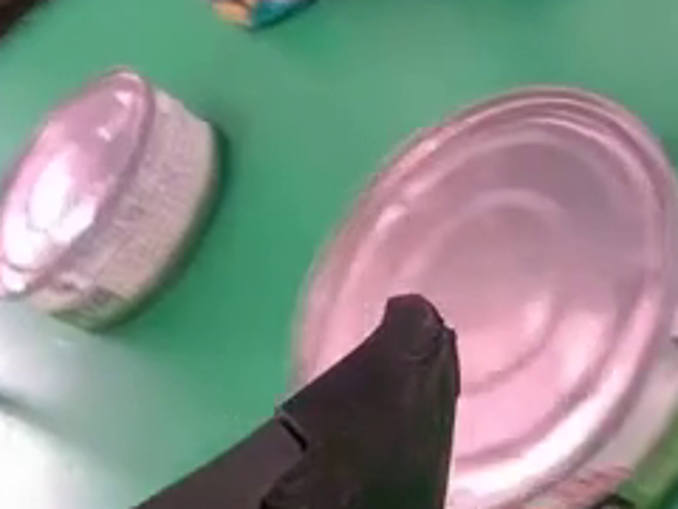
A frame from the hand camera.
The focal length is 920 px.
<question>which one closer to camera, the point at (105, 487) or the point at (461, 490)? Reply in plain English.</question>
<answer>The point at (461, 490), by the look of it.</answer>
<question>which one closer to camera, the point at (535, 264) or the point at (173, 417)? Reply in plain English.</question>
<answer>The point at (535, 264), by the look of it.</answer>
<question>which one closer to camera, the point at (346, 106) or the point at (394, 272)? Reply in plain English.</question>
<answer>The point at (394, 272), by the look of it.</answer>
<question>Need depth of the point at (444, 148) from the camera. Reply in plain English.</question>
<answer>7.1in.</answer>
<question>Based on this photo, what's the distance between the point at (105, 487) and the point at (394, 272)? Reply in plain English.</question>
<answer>Looks like 5.7in.</answer>
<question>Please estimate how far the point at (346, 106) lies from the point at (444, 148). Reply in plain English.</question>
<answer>That's roughly 4.3in.</answer>
